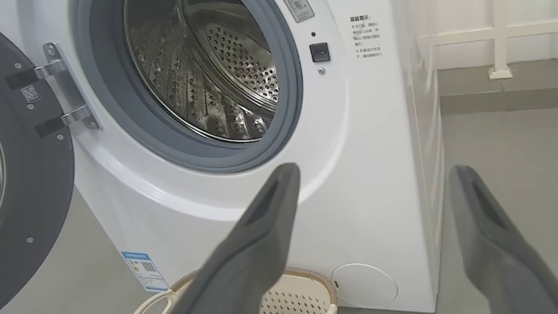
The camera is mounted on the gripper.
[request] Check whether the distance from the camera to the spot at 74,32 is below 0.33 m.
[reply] no
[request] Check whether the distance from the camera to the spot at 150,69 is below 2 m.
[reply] yes
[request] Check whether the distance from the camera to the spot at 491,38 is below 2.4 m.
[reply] yes
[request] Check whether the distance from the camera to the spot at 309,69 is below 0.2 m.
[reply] no
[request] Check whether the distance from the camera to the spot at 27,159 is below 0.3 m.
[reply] no
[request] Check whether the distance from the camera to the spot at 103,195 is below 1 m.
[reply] yes
